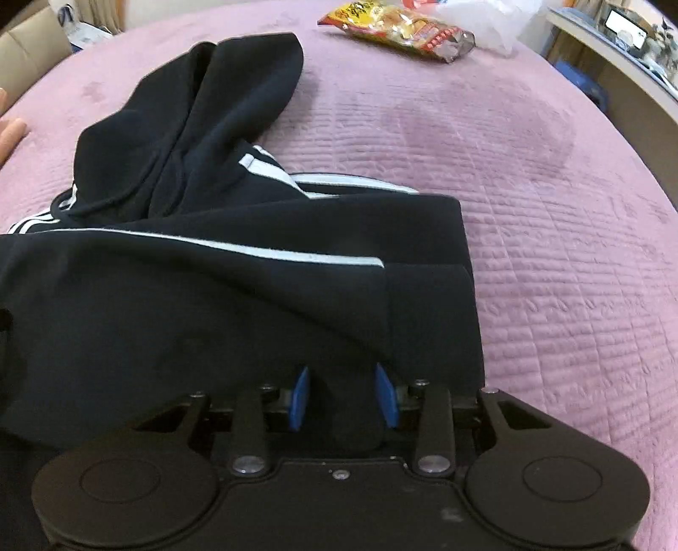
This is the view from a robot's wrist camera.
I'm wondering how far the point at [379, 299] is from the black hoodie located at [237, 306]. I need it in cm. Tell me briefly.
About 6.5cm.
Distance, the point at [88, 388] to the point at [536, 87] (cm)? Tell me briefly.
My estimate is 76.3cm.
Give me the range from the camera to the point at [196, 371]. I need it in cm. Tell me briefly.
The point at [196, 371] sits about 13.2cm away.
How far does the black hoodie located at [237, 306] lie from the point of view of this shot (cm)? Tell me briefly.
It's roughly 14.0cm from the lens.
Depth reading at the point at [96, 399] (cm)? Tell me briefly.
The point at [96, 399] sits about 12.1cm away.
I want to know how far the point at [118, 310] is from the camera. I need it in cm. Tell me briefly.
That's 13.5cm.
How far is it from the point at [196, 371] over to the point at [118, 310] (cm)? Tell me briefly.
Around 5.8cm.
